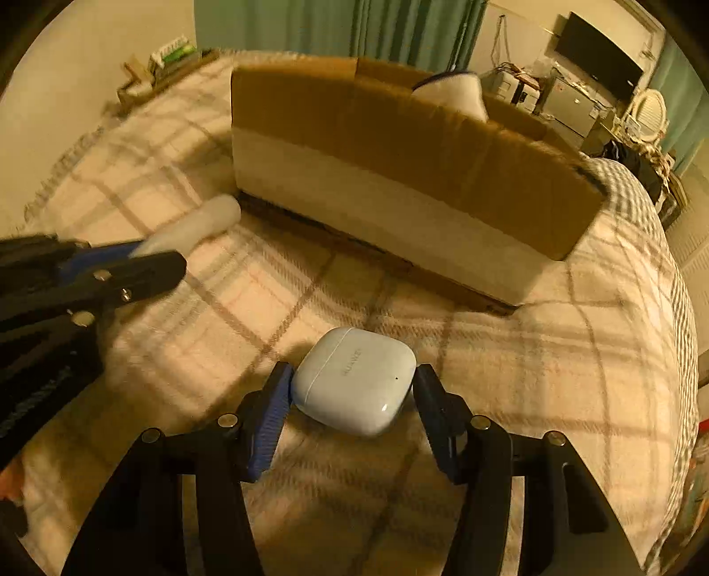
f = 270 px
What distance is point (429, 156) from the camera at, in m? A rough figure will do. 0.11 meters
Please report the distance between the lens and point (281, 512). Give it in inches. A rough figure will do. 3 inches
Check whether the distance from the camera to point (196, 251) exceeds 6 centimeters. Yes
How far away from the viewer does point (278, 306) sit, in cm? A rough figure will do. 15 centimeters
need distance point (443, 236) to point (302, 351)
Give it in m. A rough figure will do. 0.10 meters
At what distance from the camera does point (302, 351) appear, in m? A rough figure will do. 0.14 meters
